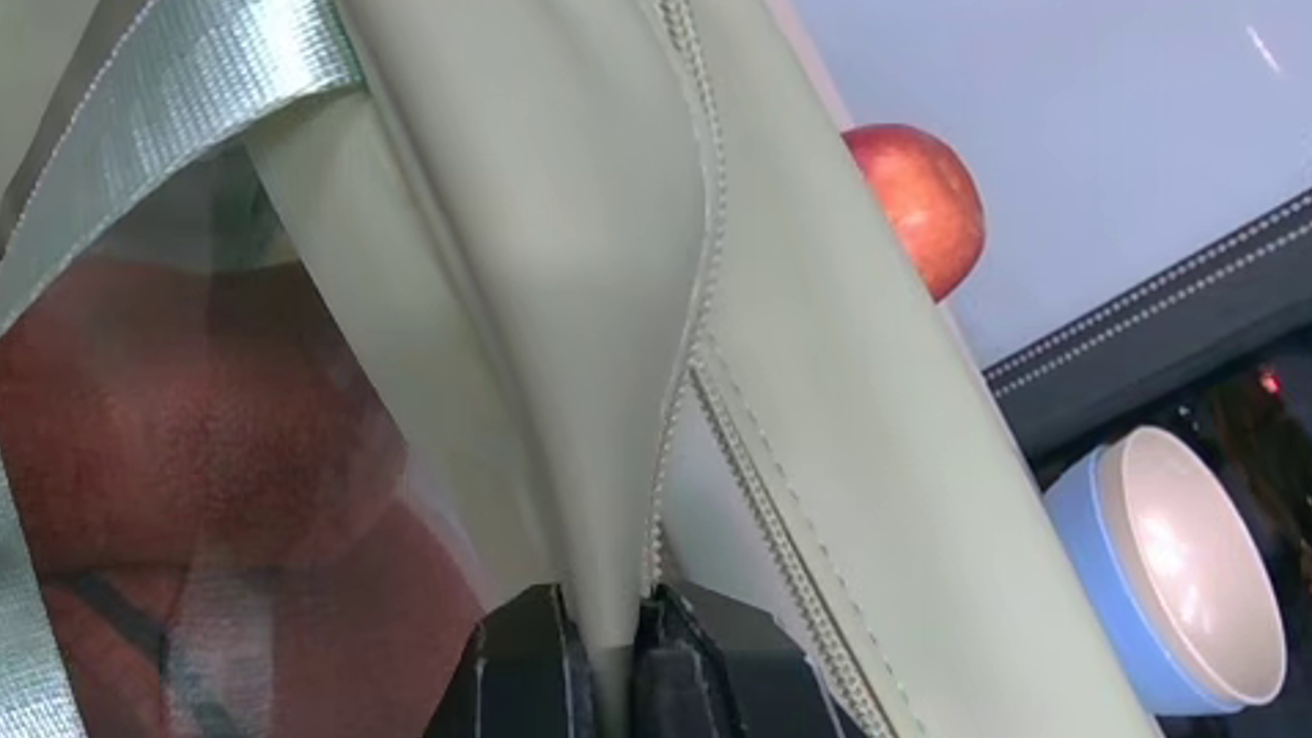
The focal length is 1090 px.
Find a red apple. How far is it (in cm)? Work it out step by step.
Pixel: (929, 196)
Edges: (888, 124), (970, 270)
Size in pixels = sqrt((970 - 888)^2 + (270 - 124)^2) = 167 px
Real size ≈ 7.2 cm
Depth = focal length * real size / size in pixels = 1090 * 7.2 / 167 = 47.0 cm
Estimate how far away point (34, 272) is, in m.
0.11
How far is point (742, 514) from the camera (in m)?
0.11
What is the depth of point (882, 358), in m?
0.12
